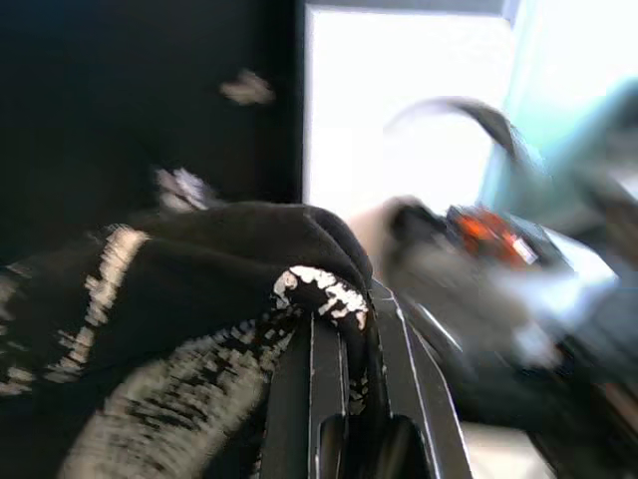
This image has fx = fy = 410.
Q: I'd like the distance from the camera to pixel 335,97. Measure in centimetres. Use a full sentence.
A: From the lens, pixel 335,97 is about 94.7cm away.
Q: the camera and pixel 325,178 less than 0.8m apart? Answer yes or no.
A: no
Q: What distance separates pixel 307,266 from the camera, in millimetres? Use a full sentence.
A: Pixel 307,266 sits 91mm from the camera.
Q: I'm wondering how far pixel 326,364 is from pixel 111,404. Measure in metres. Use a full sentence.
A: From pixel 111,404 to pixel 326,364 it is 0.080m.
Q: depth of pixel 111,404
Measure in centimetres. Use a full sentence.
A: Relative to the camera, pixel 111,404 sits at a depth of 11.8cm.
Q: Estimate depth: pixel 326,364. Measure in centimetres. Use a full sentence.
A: The camera sees pixel 326,364 at a depth of 7.5cm.
